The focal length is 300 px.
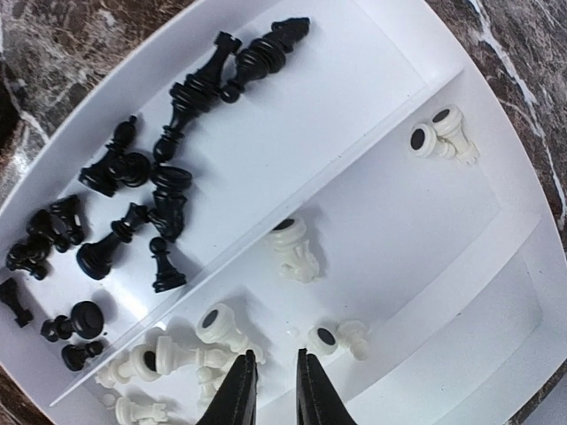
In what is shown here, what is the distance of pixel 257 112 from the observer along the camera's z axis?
0.418 feet

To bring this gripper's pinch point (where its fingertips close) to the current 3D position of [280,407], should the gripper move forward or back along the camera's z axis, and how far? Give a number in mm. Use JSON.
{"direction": "back", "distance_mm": 30}

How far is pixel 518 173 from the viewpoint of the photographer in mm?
107

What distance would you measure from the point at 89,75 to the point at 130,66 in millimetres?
55

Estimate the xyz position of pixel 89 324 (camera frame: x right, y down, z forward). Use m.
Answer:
(-0.090, 0.054, 0.121)

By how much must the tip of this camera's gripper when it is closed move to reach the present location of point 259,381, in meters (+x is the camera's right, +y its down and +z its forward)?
(-0.009, 0.033, 0.043)

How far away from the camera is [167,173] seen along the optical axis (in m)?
0.119

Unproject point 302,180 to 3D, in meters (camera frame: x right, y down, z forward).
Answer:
(0.012, -0.014, 0.131)

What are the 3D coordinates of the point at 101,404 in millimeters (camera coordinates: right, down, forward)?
(-105, 116, 138)

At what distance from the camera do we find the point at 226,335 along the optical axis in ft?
0.400

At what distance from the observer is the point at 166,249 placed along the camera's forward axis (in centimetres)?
13.0

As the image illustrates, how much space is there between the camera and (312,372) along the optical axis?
2.94 inches

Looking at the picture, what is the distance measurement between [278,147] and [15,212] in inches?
4.91

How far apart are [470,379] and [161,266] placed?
19.6cm

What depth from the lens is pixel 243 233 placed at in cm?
13.3

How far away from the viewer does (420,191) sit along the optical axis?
133mm

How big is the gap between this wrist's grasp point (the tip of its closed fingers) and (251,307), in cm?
4.5

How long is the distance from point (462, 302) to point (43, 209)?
0.203m

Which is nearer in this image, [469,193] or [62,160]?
[62,160]

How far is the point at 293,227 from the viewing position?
0.120 m

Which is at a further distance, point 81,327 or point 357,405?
point 357,405

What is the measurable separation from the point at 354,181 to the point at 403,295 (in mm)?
62

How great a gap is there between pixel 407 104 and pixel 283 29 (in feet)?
0.216

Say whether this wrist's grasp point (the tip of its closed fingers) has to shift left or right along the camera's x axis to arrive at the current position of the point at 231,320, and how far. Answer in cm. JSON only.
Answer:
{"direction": "left", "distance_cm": 1.9}
